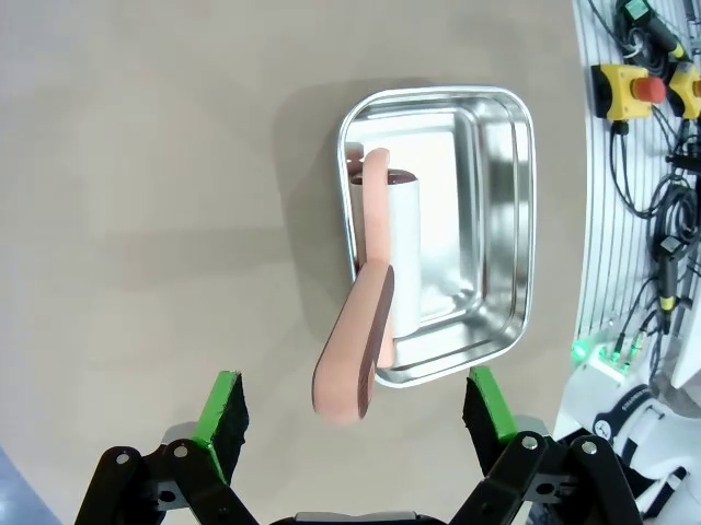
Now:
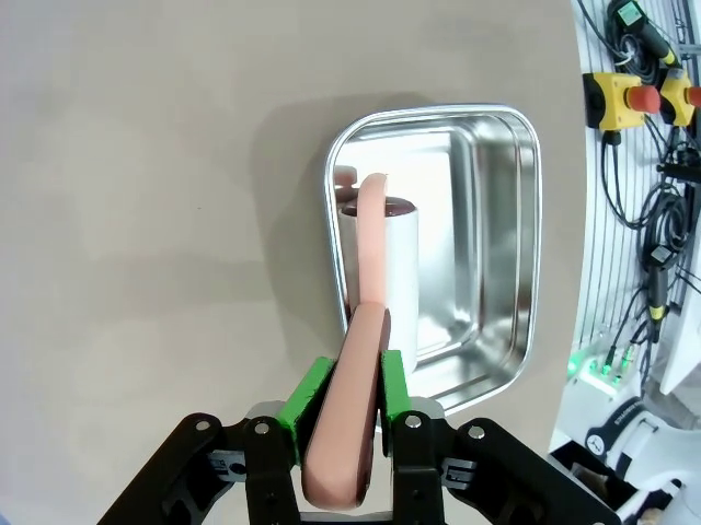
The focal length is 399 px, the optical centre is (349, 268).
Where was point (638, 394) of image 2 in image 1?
[646, 382]
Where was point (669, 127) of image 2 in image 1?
[680, 120]
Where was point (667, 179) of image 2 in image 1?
[677, 171]
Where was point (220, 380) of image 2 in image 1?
[240, 336]
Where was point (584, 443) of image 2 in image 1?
[592, 429]
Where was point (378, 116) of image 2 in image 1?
[384, 94]
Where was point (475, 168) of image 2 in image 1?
[477, 147]
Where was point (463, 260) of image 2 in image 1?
[467, 234]
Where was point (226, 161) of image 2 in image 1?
[251, 136]
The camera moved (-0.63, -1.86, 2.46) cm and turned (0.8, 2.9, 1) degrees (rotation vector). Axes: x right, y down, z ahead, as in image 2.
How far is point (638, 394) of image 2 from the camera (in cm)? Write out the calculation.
In image 1: (646, 382)
Lens distortion: too large to triangulate
Depth by eye ~ 52.5 cm
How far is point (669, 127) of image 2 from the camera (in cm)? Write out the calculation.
In image 1: (680, 120)
Lens distortion: too large to triangulate
Depth by eye ~ 52.5 cm
